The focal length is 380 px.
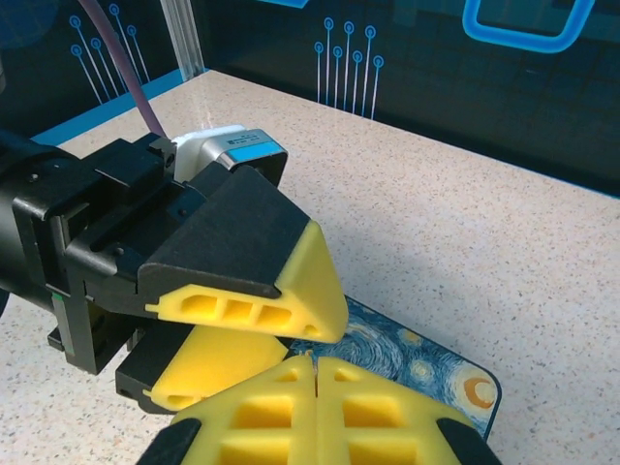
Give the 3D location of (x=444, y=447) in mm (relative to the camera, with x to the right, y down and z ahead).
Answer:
(20, 31, 56)

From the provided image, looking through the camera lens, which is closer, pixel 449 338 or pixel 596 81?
pixel 449 338

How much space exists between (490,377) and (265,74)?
66.5 centimetres

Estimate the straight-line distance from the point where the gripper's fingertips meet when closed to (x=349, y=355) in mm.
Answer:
175

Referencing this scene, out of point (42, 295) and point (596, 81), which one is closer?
point (42, 295)

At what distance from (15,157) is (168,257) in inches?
3.20

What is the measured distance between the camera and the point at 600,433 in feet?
0.954

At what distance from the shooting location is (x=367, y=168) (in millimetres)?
533

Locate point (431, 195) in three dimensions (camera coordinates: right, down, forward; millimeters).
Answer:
(155, -53, 490)

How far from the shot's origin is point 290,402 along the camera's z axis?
70 millimetres

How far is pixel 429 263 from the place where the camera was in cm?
41.2

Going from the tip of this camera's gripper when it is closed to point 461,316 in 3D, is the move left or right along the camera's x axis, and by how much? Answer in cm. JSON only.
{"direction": "right", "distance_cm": 14.4}

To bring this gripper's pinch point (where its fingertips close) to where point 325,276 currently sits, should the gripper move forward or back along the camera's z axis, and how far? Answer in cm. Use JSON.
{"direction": "forward", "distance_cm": 3.4}

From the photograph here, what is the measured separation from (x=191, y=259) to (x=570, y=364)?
14.20 inches

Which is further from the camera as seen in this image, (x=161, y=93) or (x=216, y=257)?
(x=161, y=93)

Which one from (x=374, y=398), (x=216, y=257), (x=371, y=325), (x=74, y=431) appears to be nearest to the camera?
(x=374, y=398)

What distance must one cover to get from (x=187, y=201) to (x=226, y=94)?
0.637 metres

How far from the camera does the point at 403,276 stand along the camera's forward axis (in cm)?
40.1

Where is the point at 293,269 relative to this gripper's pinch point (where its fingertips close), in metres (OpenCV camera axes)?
(-0.007, -0.025, 0.020)

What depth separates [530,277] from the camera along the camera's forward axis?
396mm

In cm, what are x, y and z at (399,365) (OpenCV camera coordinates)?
(5.9, 8.7, 25.4)

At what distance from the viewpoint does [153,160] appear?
12.5 centimetres

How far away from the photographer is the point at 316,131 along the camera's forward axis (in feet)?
1.981

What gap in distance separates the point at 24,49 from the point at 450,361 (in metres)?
0.730

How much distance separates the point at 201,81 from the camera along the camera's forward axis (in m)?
0.744

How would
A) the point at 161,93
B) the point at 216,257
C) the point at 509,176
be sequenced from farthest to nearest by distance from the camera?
the point at 161,93, the point at 509,176, the point at 216,257

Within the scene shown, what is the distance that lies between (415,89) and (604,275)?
355 millimetres
